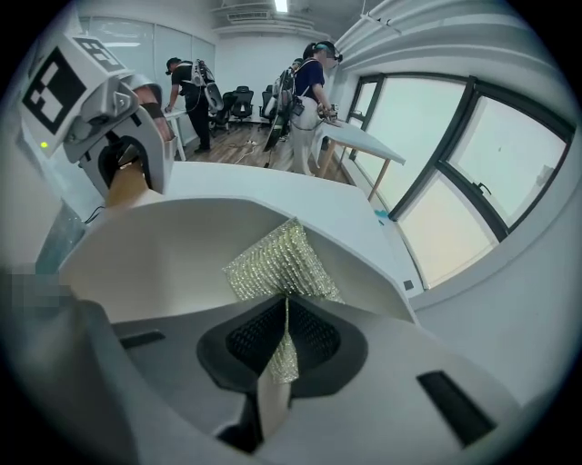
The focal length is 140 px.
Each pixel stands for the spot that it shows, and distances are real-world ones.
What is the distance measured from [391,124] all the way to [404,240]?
1.602 metres

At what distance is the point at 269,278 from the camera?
0.388ft

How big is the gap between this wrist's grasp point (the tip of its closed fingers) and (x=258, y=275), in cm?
2.7

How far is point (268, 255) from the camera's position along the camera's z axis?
12.0 cm

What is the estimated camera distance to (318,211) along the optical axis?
10.00 inches

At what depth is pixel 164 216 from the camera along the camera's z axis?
0.093 meters

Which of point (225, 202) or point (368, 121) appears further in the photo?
point (368, 121)

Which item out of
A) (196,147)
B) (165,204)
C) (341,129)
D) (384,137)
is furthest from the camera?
(196,147)

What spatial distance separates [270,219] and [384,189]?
2049 millimetres

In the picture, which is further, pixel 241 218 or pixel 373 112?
pixel 373 112

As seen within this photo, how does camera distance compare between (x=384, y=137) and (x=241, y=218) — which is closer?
(x=241, y=218)

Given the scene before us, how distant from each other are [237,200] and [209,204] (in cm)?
2.4

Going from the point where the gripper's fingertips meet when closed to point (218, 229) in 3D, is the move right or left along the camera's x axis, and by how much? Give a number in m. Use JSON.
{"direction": "left", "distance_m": 0.055}

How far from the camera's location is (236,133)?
2745mm

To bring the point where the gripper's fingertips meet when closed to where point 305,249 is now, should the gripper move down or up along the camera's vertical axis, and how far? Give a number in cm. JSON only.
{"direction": "up", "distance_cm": 3.5}

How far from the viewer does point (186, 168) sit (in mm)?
288

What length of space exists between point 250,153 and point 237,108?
6.496 feet

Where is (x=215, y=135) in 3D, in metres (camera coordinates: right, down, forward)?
(-1.715, -2.130, 2.564)

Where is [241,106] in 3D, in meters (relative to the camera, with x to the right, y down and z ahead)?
(-1.223, -3.084, 2.680)

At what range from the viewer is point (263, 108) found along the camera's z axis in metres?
2.894

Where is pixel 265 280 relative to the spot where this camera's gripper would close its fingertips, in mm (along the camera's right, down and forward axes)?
(-15, -6, 12)

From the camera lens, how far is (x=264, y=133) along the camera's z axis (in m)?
2.949

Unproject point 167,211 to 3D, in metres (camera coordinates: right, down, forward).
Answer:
(-0.102, -0.014, 0.092)

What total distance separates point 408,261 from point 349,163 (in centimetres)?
192.4

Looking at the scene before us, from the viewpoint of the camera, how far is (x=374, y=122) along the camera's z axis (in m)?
1.747

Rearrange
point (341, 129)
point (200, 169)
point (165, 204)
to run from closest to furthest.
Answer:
point (165, 204) < point (200, 169) < point (341, 129)
